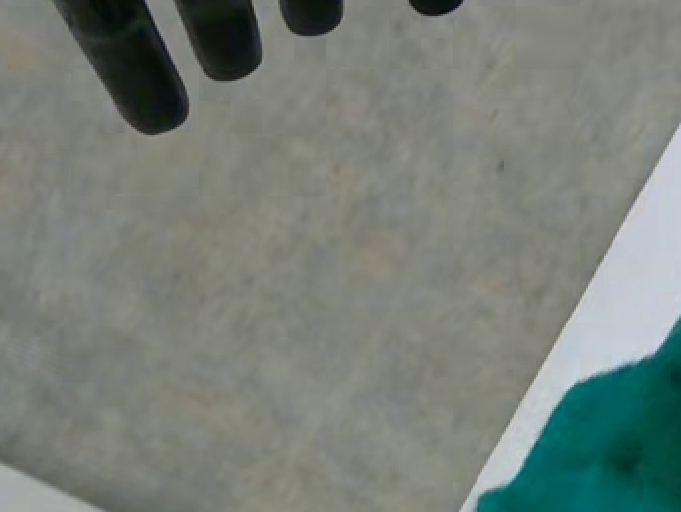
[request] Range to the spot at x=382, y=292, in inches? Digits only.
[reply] 22.5
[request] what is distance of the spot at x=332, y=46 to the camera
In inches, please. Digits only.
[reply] 21.9
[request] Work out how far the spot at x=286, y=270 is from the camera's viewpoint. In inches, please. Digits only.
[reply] 22.5
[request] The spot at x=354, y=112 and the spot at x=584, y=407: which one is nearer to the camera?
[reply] spot at x=584, y=407
